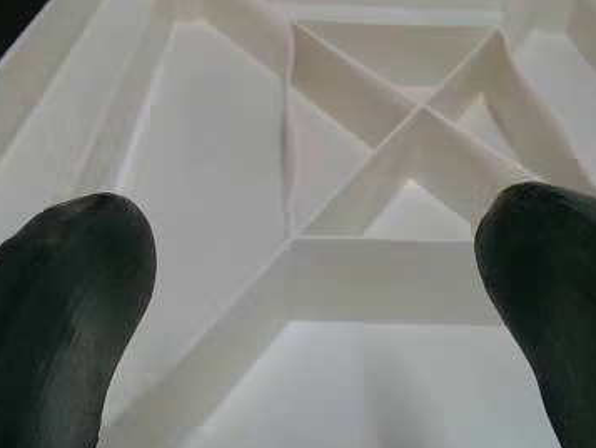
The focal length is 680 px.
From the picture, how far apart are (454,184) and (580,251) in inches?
6.12

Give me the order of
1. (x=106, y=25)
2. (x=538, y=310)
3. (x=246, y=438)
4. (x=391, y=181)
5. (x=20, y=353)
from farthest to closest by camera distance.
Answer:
(x=106, y=25)
(x=391, y=181)
(x=246, y=438)
(x=538, y=310)
(x=20, y=353)

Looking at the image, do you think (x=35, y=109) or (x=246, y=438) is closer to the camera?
(x=246, y=438)

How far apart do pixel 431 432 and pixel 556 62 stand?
0.25 m

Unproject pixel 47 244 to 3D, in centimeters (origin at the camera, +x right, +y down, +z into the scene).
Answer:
(-2.8, 0.2, 7.6)

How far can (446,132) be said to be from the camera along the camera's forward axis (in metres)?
0.23

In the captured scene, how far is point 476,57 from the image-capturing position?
29.5 centimetres

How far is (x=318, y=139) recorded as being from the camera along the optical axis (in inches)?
10.53

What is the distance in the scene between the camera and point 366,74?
0.26m

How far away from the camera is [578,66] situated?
34.8cm

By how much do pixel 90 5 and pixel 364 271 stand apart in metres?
0.26

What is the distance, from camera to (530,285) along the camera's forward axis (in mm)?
90

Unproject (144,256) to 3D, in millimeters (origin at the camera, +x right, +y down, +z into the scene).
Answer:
(-22, 5, 98)

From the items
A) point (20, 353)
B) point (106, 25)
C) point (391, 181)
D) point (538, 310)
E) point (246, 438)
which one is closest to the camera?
point (20, 353)

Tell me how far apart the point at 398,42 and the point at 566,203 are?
0.766ft

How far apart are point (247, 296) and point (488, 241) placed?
7.9 centimetres

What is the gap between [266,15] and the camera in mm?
307

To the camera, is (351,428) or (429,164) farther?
(429,164)

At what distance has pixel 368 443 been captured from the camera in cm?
15.8

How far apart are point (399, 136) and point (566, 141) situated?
0.06 metres

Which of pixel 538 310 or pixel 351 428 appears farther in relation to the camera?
pixel 351 428

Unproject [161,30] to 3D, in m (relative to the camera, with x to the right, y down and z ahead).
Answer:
(-0.069, -0.098, 0.336)

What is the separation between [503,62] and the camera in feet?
0.98
